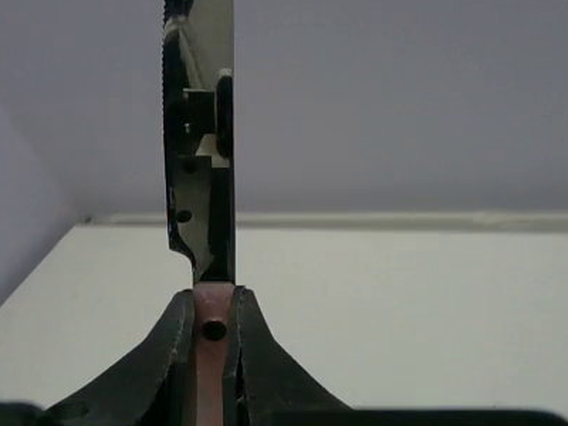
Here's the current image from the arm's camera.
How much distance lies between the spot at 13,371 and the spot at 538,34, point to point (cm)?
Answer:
About 63.0 cm apart.
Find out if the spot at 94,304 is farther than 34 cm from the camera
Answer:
yes
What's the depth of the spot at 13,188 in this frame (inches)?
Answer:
Maybe 31.4 in.
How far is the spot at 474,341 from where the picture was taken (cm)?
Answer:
About 44.7 cm from the camera.
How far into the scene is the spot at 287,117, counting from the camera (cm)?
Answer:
Maybe 62.1 cm.
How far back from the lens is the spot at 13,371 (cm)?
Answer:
Maybe 62.5 cm.
